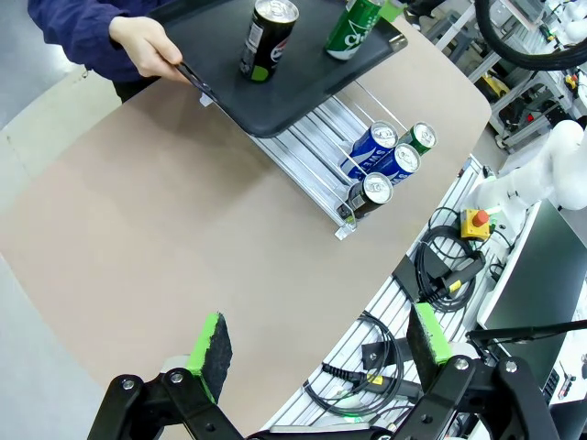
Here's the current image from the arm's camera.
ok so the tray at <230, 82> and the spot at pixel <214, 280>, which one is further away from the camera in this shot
The spot at pixel <214, 280>
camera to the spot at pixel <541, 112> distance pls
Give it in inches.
69.4 inches
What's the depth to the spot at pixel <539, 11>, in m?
1.351 meters
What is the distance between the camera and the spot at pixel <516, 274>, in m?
0.815 meters
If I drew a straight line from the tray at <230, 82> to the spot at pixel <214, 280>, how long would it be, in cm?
30.9 centimeters
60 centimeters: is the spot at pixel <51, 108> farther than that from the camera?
Yes
